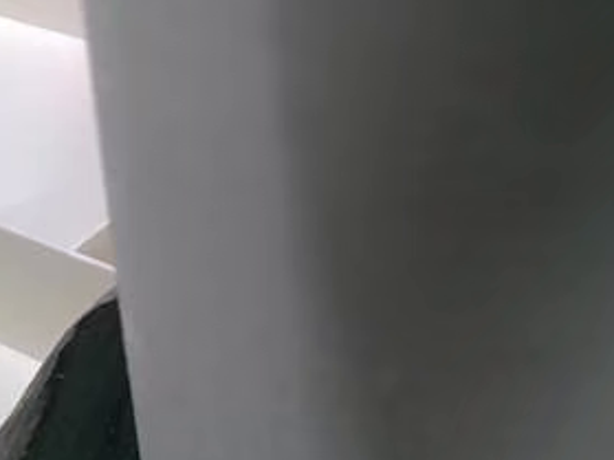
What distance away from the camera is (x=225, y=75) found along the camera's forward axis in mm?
51

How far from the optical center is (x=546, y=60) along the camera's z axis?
0.046 meters

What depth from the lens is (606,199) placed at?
5.1cm

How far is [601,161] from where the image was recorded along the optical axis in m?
0.049

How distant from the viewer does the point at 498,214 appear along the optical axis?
0.051 meters

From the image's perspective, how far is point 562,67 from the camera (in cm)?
4.6

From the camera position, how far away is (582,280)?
0.175ft

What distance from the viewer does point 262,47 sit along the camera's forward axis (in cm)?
4.9
